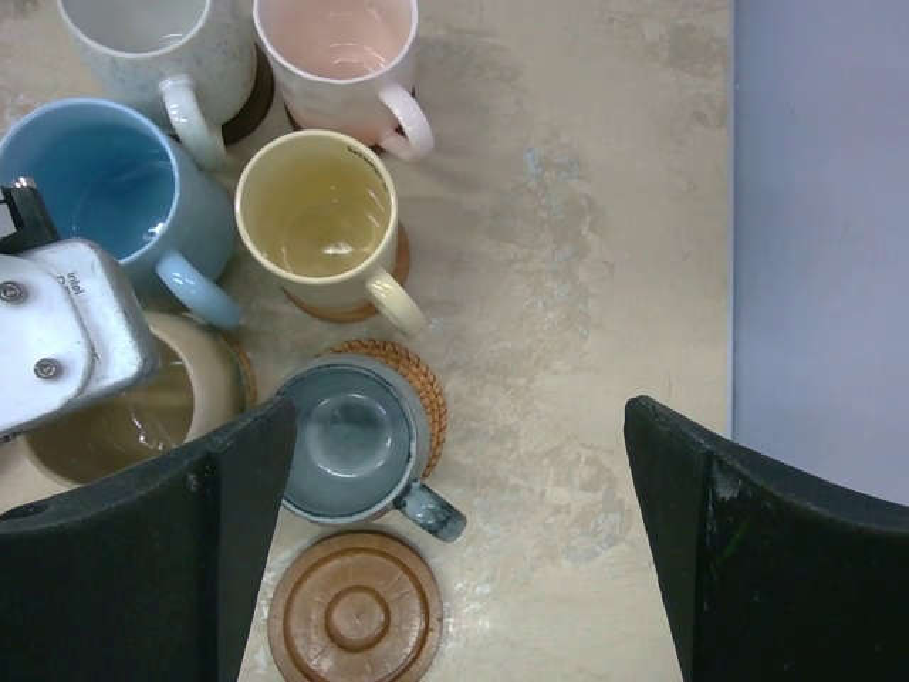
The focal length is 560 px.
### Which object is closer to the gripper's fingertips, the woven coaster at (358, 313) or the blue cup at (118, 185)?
The woven coaster

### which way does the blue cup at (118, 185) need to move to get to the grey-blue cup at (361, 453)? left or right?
Right

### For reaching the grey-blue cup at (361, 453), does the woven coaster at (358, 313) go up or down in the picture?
Down

